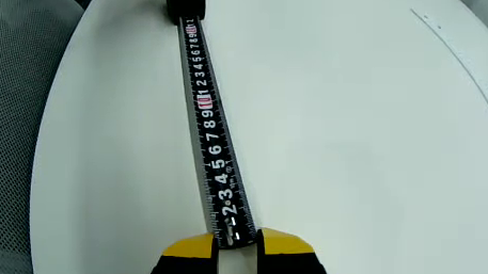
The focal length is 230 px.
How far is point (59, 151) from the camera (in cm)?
15.7
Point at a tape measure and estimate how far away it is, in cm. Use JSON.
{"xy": [225, 199], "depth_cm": 12.6}
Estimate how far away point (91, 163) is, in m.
0.152
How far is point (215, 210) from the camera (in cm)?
12.4
